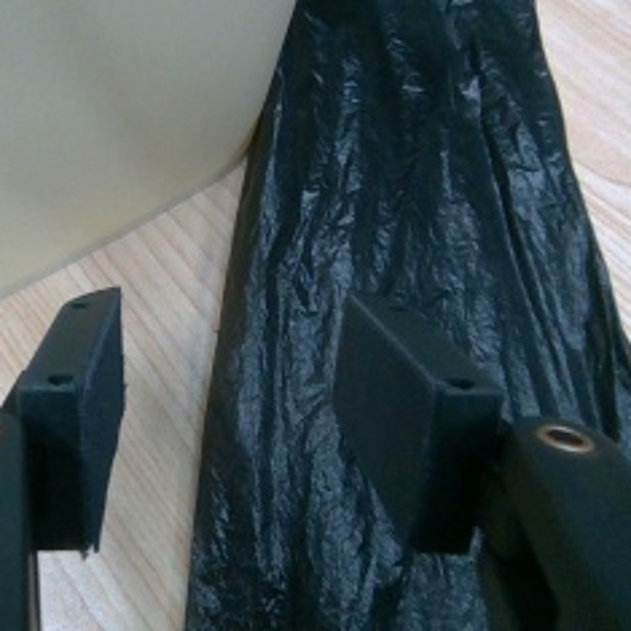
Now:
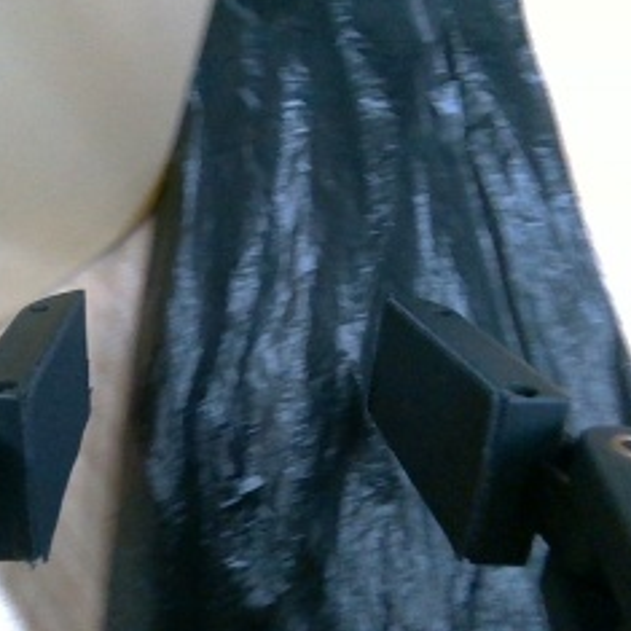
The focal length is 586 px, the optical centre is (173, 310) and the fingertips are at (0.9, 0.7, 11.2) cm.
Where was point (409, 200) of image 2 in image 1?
[436, 153]
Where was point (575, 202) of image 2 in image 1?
[566, 157]
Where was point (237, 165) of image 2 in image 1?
[308, 119]
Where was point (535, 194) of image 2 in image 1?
[535, 153]
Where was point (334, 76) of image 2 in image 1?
[382, 68]
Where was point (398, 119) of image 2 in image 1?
[431, 100]
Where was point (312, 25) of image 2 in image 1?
[367, 34]
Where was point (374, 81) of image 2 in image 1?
[412, 74]
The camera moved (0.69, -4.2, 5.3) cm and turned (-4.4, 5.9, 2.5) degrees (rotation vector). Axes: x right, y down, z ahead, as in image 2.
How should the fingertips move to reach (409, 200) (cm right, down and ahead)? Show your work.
Same point in image 1: (436, 153)
Lens distortion: small
Without the rotation = (436, 153) rotated by (4.4, -5.9, -2.5) degrees = (364, 101)
Parallax in y = 101 - 200 = -99 px
Pixels from centre = 101 - 310 = -209 px
Depth = (focal length · move down - pixels from centre · move ahead) / parallax = (586 · (-4.2) - (-209) · 5.3) / (-99) = (-2461.2 - (-1107.7)) / (-99) = -1353.5 / (-99) = 13.7 cm
Right of the camera = (x - centre x) · depth / focal length = (409 - 173) · 13.7 / 586 = 5.5 cm
Down from the camera = (y - centre y) · depth / focal length = (200 - 310) · 13.7 / 586 = -2.6 cm
Offset = (right, down, depth) - fingertips = (5.5, -2.6, 13.7) - (0.9, 0.7, 11.2) = (4.6, -3.3, 2.5) cm
Between the fingers? no
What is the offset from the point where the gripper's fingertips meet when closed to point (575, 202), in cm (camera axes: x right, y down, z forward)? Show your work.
Same point in image 1: (566, 157)
Lens distortion: small
Without the rotation = (566, 157) rotated by (4.4, -5.9, -2.5) degrees = (484, 103)
Parallax in y = 103 - 202 = -99 px
Pixels from centre = 103 - 310 = -207 px
Depth = (focal length · move down - pixels from centre · move ahead) / parallax = (586 · (-4.2) - (-207) · 5.3) / (-99) = (-2461.2 - (-1097.1)) / (-99) = -1364.1 / (-99) = 13.8 cm
Right of the camera = (x - centre x) · depth / focal length = (575 - 173) · 13.8 / 586 = 9.5 cm
Down from the camera = (y - centre y) · depth / focal length = (202 - 310) · 13.8 / 586 = -2.5 cm
Offset = (right, down, depth) - fingertips = (9.5, -2.5, 13.8) - (0.9, 0.7, 11.2) = (8.6, -3.2, 2.6) cm
Between the fingers? no
